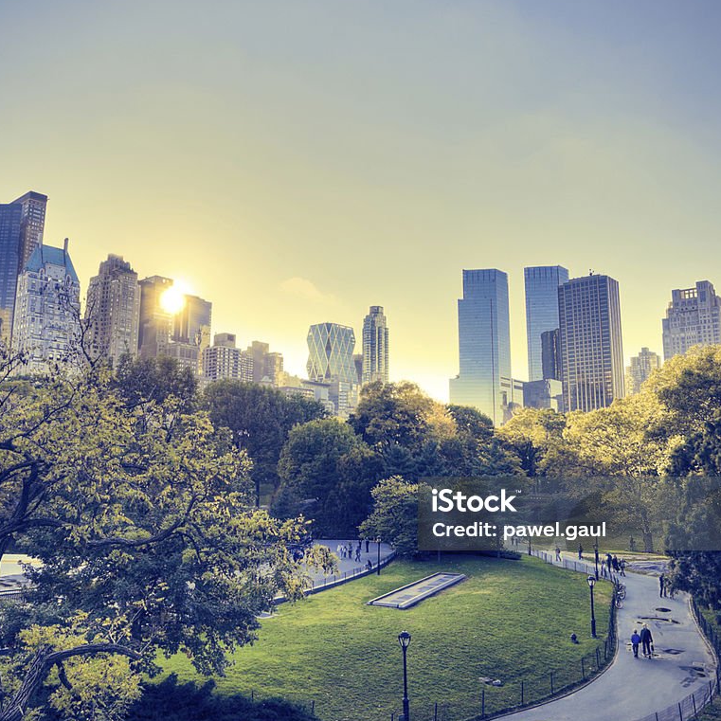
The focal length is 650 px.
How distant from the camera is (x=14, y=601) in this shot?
24.6 metres

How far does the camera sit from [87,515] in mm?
15862

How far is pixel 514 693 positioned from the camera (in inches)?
977

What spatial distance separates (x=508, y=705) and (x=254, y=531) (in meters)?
13.7

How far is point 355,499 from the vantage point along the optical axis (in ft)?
200

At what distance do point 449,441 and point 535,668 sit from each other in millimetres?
40531

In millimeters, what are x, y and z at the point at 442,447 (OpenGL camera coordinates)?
(8412, -9053, -67430)

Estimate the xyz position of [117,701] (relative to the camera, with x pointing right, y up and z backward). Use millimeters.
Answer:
(-5446, -7652, -14258)

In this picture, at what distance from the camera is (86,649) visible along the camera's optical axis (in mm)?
14224

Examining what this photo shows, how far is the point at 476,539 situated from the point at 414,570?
640 centimetres

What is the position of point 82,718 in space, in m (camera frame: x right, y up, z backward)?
(-6.46, -8.33, -14.73)

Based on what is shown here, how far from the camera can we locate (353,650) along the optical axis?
28.8 metres

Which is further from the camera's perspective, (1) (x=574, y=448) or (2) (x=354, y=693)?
(1) (x=574, y=448)

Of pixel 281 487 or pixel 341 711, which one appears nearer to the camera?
pixel 341 711

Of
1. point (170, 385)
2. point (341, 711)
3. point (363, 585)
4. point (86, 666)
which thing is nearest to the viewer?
point (86, 666)

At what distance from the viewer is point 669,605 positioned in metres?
39.6

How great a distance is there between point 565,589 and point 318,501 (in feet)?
87.3

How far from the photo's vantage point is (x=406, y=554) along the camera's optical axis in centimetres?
5107

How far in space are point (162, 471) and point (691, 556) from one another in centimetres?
2511

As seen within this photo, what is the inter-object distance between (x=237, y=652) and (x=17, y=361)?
19.0 m

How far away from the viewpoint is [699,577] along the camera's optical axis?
29.0 meters

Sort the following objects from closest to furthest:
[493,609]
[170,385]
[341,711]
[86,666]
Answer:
[86,666], [341,711], [493,609], [170,385]

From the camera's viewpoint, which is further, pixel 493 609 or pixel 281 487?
pixel 281 487
